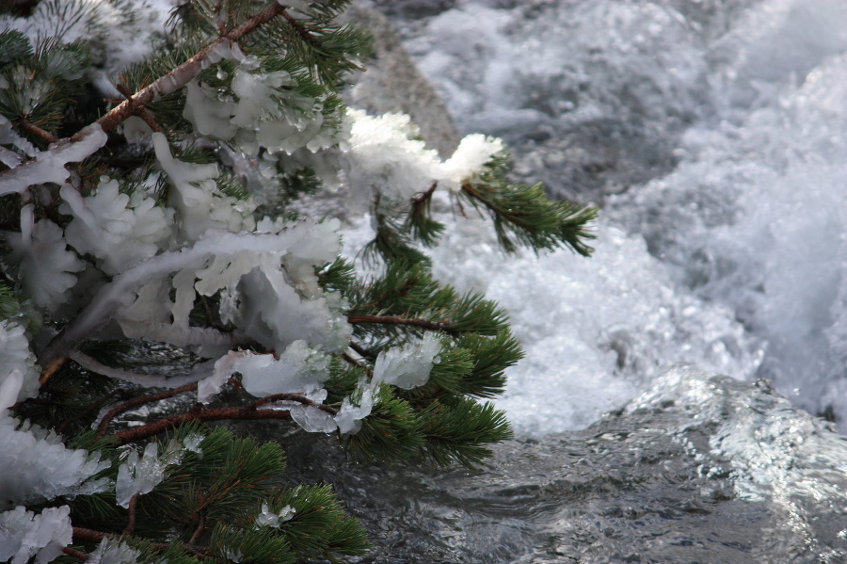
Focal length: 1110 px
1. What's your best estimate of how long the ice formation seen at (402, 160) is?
Approximately 0.176 m.
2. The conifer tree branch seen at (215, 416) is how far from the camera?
0.986 m or so.
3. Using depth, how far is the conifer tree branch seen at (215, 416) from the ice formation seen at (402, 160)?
My estimate is 0.372 m.
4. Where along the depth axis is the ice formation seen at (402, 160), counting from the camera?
1.207 m, roughly.
